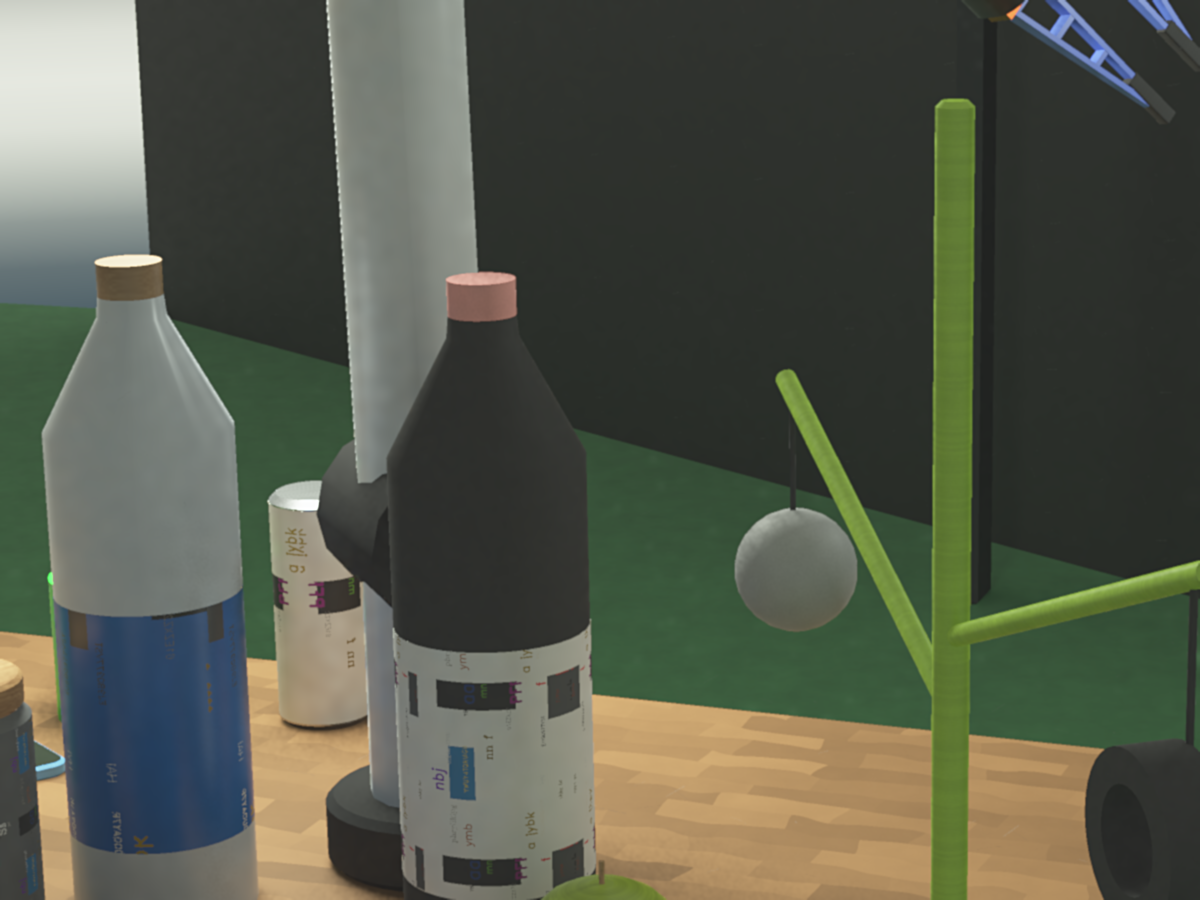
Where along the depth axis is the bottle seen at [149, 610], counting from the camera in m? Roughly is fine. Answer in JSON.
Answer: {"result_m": 1.3}
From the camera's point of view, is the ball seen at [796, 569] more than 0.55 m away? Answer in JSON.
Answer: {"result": true}
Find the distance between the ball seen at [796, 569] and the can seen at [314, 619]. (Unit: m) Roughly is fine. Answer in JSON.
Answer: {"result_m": 0.5}
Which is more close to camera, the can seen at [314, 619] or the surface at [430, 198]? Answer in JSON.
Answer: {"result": "surface at [430, 198]"}
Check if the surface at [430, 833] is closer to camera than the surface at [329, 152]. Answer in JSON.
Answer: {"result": true}
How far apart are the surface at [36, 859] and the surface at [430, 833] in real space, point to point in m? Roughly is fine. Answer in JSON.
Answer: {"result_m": 0.2}
